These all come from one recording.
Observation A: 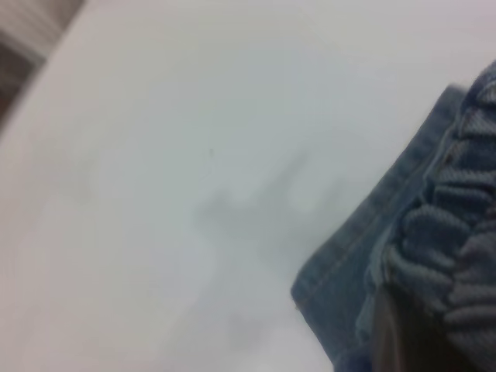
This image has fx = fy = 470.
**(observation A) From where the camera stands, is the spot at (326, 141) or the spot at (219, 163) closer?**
the spot at (326, 141)

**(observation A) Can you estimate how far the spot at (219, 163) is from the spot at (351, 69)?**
about 13.5 centimeters

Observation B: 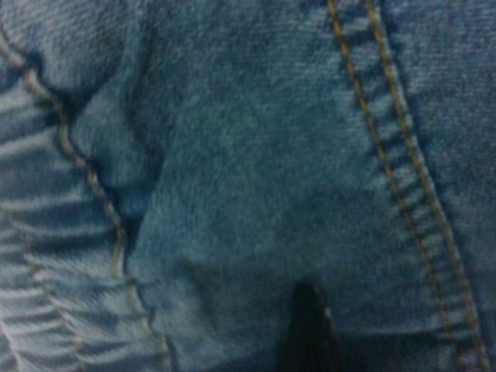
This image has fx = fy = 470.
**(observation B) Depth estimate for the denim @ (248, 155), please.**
about 11.5 centimeters

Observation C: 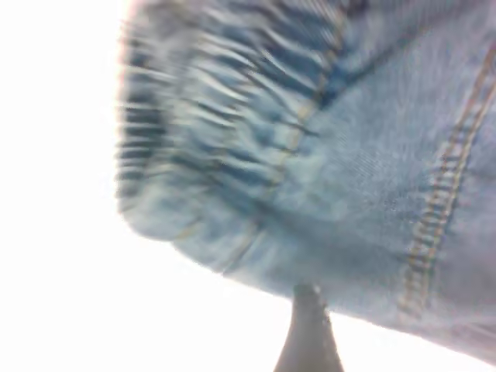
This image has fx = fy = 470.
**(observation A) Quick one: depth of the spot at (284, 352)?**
about 31.4 centimeters

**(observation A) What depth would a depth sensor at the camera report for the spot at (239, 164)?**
about 40.0 centimeters

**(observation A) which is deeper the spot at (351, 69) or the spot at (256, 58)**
the spot at (256, 58)

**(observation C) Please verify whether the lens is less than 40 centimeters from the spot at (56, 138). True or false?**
true

